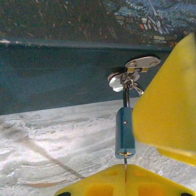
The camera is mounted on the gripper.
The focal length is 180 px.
The horizontal and vertical correction to target the padlock located at x=125, y=131 is 0.000 m left and 0.020 m up.
The remaining forward travel before the fingers are even with the padlock located at x=125, y=131 is 0.011 m.
In the wrist camera image, pointing straight at the metal hasp located at x=134, y=72 requires the gripper to move up.
The distance separating the key located at x=125, y=164 from the fingertips is 0.008 m.
The lateral shift required before the jaws line up with the metal hasp located at x=134, y=72 is 0.005 m right.
Measured along the approach axis, the fingertips are short of the metal hasp located at x=134, y=72 by 0.031 m.
